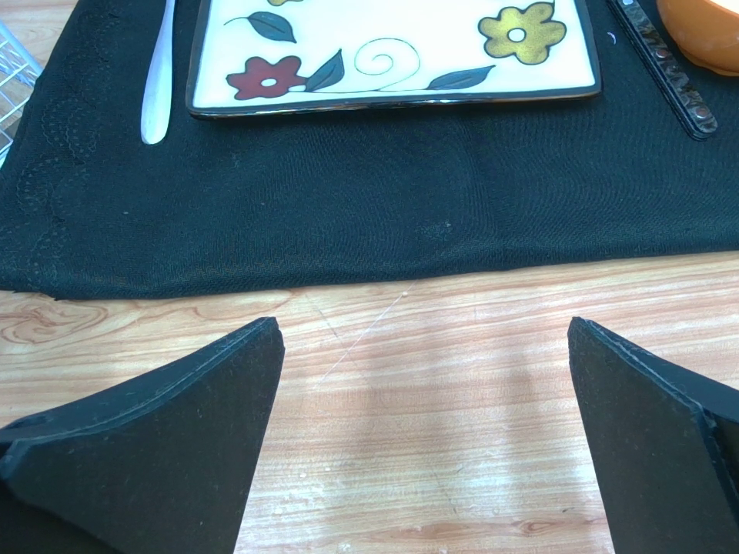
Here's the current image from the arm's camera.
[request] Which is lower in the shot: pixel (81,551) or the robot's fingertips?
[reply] pixel (81,551)
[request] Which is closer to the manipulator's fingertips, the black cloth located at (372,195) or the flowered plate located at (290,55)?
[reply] black cloth
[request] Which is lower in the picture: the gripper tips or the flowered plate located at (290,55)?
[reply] the gripper tips
